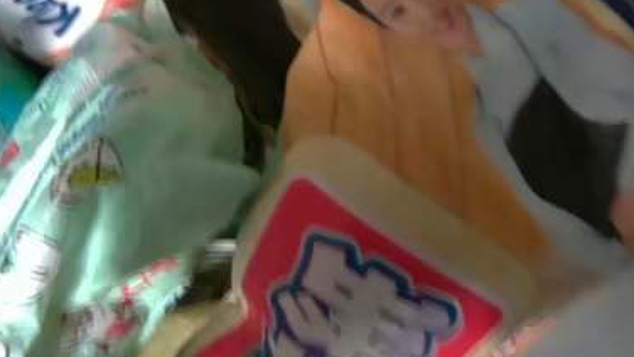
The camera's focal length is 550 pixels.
**I need the actual distance from pixel (602,191) to pixel (459,206), not the on-screen one. Report lengths in centimetres. A rough figure will do. Reply in plain English.**
As the crow flies, pixel (602,191) to pixel (459,206) is 3 centimetres.

**I need the actual distance from pixel (461,160) to pixel (341,332), not the on-screen one. Report lengths in centimetres. A rough figure will do. Reply in plain English.**
As the crow flies, pixel (461,160) to pixel (341,332) is 3 centimetres.

**I need the actual distance from pixel (378,216) to pixel (41,46), not the on-screen one. Report lengths in centimetres. A rough figure will do. Reply in plain English.**
As the crow flies, pixel (378,216) to pixel (41,46) is 9 centimetres.

**Does the camera see pixel (341,332) from a shorter distance than pixel (41,46)?**
Yes.

**Where along the depth axis is pixel (378,216), counting from the camera in centimetres? A rough figure will do. Reply in plain English.**
Looking through the camera, pixel (378,216) is about 8 centimetres away.

